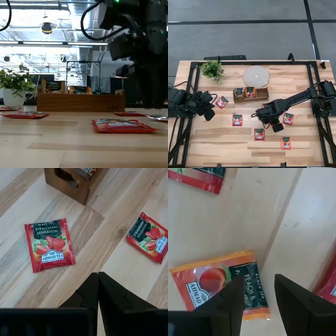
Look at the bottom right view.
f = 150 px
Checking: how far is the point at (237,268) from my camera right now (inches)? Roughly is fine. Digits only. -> 5
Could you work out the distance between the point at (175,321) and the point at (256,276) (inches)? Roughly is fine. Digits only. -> 4
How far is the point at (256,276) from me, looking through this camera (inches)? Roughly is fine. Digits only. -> 5
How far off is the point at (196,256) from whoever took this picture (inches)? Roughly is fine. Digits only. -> 5
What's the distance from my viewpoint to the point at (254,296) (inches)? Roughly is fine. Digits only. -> 5
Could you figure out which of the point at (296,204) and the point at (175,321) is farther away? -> point at (296,204)
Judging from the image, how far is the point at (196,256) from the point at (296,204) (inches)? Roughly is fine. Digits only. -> 3
